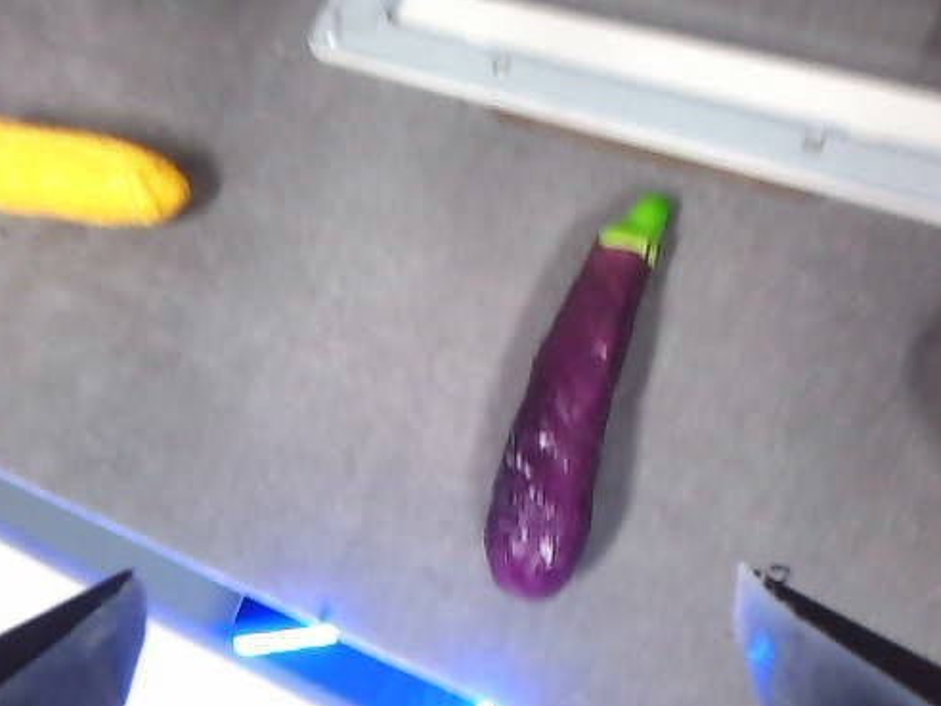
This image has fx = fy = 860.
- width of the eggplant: 3.3 cm
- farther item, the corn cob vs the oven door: the corn cob
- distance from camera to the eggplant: 32.9 cm
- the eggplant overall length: 15.6 cm
